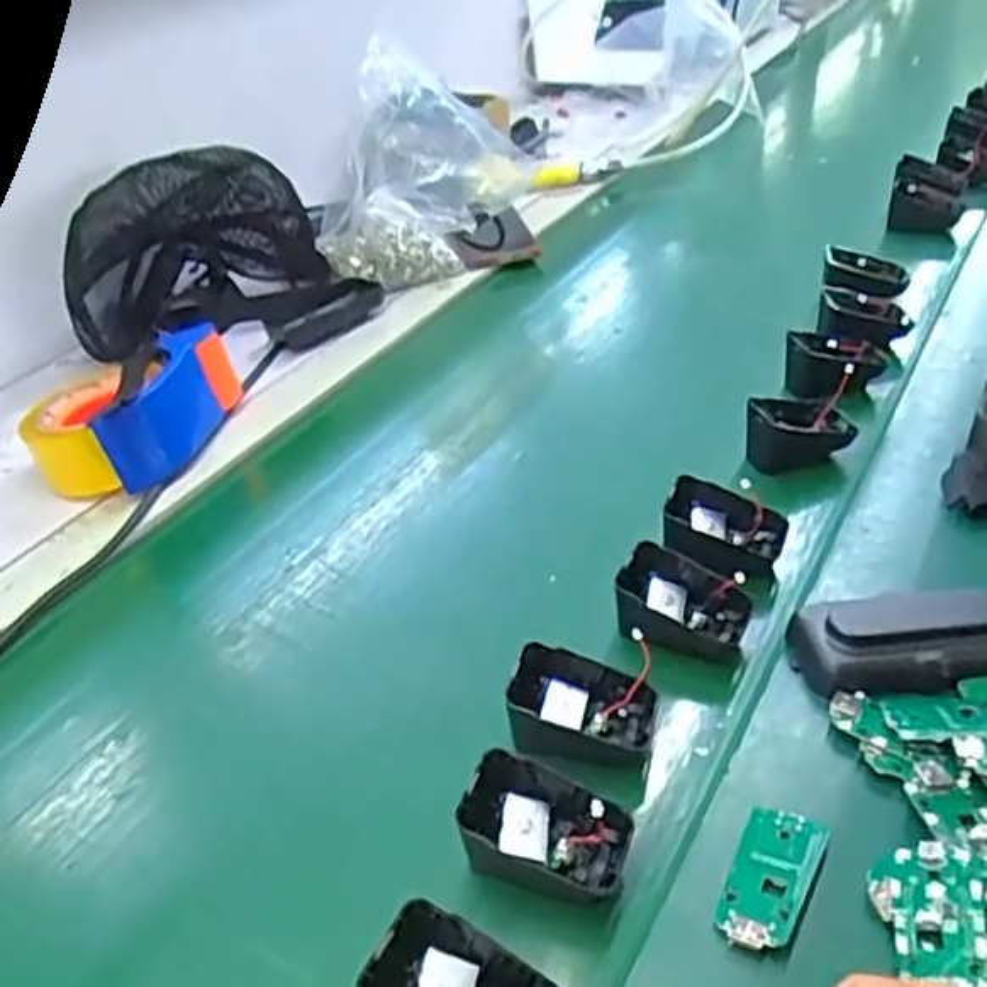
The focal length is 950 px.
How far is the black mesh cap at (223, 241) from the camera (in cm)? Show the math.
Edges: (65, 305), (378, 285)
Real size ≈ 28.5 cm
Apparent size = sqrt((378 - 65)^2 + (305 - 285)^2) = 314 px
Depth = focal length * real size / apparent size = 950 * 28.5 / 314 = 86.2 cm
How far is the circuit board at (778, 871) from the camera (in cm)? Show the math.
Edges: (794, 813), (745, 949)
Real size ≈ 5.8 cm
Apparent size = sqrt((794 - 745)^2 + (949 - 813)^2) = 145 px
Depth = focal length * real size / apparent size = 950 * 5.8 / 145 = 38.0 cm
